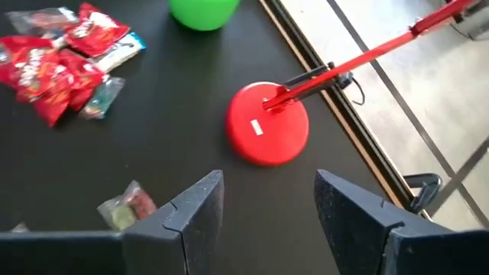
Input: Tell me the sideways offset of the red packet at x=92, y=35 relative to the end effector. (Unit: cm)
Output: 25.1 centimetres to the left
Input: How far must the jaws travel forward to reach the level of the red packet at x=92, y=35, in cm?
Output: 30.9 centimetres
